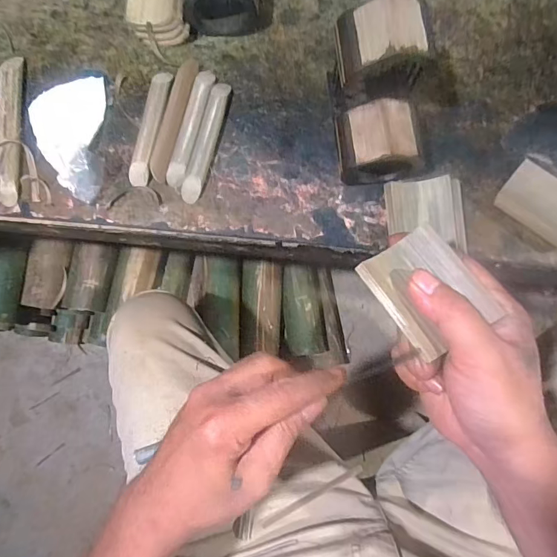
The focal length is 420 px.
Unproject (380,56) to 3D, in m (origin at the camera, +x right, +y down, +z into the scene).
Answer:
(0.070, -0.155, 0.311)

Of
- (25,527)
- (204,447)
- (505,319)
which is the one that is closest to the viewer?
(204,447)

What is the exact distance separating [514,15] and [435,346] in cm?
35.8

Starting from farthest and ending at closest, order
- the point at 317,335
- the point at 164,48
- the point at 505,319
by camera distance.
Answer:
the point at 317,335 > the point at 164,48 > the point at 505,319

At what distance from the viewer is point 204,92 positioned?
41.2cm

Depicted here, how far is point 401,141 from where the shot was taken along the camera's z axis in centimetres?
35.5

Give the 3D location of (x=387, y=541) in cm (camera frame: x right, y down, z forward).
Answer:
(9.3, 22.9, 36.7)

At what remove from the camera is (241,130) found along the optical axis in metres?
0.418

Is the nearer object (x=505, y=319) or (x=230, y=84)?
(x=505, y=319)

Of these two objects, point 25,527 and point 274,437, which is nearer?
point 274,437

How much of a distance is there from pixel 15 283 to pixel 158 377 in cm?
42.9

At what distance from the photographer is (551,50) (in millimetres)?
421

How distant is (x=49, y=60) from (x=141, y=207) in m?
0.184

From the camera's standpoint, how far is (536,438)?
24.9cm

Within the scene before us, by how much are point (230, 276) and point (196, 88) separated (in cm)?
41.1

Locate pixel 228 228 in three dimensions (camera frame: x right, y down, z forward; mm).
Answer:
(-50, -46, 403)

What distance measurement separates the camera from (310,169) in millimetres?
413

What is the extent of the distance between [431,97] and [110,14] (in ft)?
1.100

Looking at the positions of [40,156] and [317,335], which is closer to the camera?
[40,156]

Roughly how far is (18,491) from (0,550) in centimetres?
12.3

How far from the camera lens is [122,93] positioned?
427mm

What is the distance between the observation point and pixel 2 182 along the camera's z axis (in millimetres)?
405

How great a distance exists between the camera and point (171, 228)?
409mm
